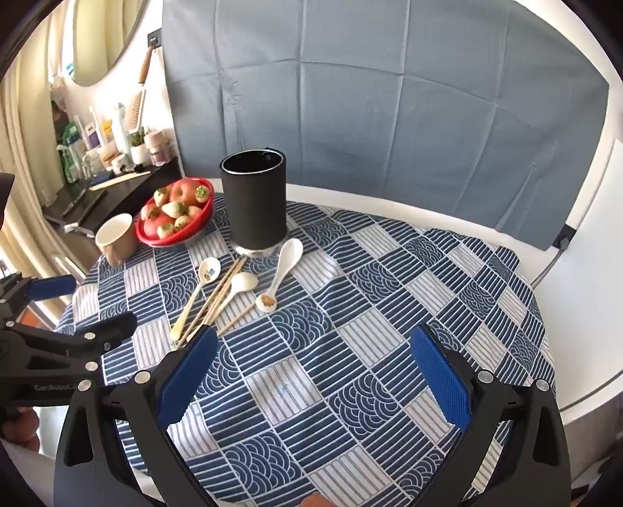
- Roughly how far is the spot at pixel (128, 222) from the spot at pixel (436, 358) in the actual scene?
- Approximately 54.3 cm.
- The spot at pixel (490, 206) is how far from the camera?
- Approximately 46.9 cm.
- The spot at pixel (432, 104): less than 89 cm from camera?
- Yes.
